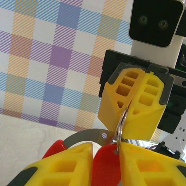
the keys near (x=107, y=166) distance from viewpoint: 10 cm
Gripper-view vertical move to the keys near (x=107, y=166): Down
